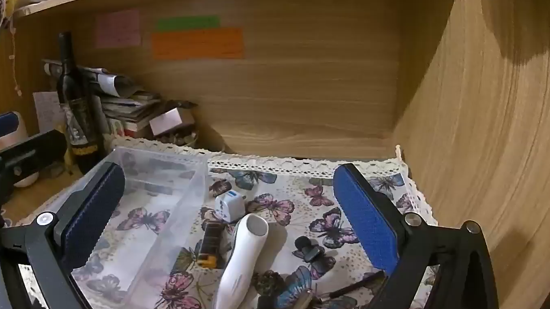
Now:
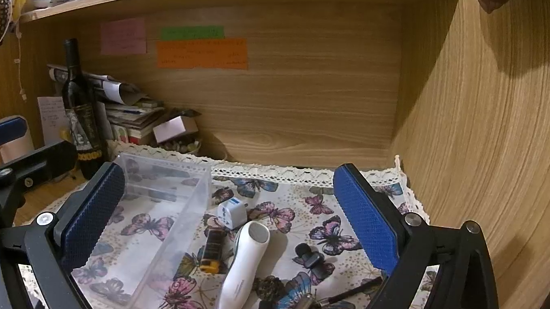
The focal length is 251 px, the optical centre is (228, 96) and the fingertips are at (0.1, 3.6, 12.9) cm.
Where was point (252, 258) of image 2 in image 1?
[251, 252]
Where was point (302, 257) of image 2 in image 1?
[302, 251]
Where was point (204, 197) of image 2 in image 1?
[201, 190]
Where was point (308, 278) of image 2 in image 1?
[308, 272]
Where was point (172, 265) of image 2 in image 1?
[169, 260]
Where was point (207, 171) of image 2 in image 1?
[204, 163]
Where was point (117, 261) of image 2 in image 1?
[113, 257]
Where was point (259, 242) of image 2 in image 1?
[258, 235]
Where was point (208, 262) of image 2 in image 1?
[206, 257]
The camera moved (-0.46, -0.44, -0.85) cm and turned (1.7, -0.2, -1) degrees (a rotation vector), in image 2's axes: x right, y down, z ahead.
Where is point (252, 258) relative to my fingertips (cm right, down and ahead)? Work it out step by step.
Match in image 1: (251, 252)
Lens distortion: too large to triangulate
Depth ≈ 24.5 cm
Right of the camera ≈ 2.8 cm
Down from the camera ≈ 18.7 cm
Offset = (right, down, depth) - fingertips = (2.8, 18.7, 24.5) - (0.1, 3.6, 12.9) = (2.7, 15.1, 11.6) cm
Between the fingers? no
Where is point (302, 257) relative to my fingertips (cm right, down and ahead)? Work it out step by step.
Match in image 1: (302, 251)
Lens distortion: too large to triangulate
Depth ≈ 25.9 cm
Right of the camera ≈ 9.4 cm
Down from the camera ≈ 20.4 cm
Offset = (right, down, depth) - fingertips = (9.4, 20.4, 25.9) - (0.1, 3.6, 12.9) = (9.3, 16.8, 13.0) cm
Between the fingers? no
